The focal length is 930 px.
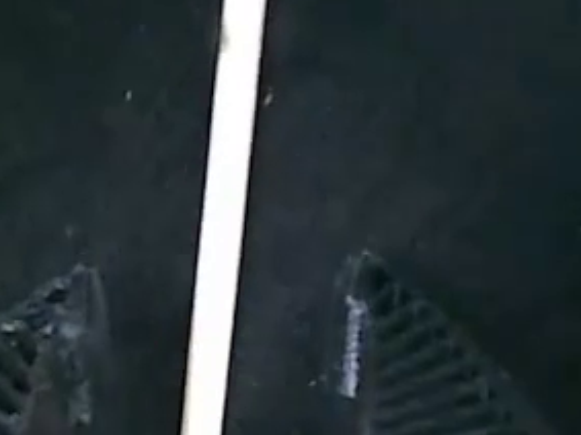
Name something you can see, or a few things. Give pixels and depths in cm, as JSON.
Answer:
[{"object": "single chopstick", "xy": [228, 107], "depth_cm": 14.5}]

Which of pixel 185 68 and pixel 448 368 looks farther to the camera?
pixel 185 68

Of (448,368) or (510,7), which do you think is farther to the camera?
(510,7)

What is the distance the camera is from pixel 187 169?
0.147 metres

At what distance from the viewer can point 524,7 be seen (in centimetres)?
14.7

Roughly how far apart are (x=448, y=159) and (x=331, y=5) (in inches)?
1.21

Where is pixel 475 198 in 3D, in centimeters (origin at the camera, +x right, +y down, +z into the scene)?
(2.9, -0.3, 15.3)

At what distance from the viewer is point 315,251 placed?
150 millimetres

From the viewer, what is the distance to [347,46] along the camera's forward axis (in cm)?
14.5

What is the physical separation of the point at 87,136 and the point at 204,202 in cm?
2.1

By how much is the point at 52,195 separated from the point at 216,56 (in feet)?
0.114

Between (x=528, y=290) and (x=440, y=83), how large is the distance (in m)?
0.037

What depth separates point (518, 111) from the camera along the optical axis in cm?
15.1

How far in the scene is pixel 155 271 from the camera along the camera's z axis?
0.148 metres

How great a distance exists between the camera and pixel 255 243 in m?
0.149

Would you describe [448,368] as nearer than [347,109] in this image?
Yes

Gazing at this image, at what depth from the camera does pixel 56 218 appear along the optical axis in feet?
0.486

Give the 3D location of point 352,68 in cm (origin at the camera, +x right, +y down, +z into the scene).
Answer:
(0.9, -2.3, 14.6)
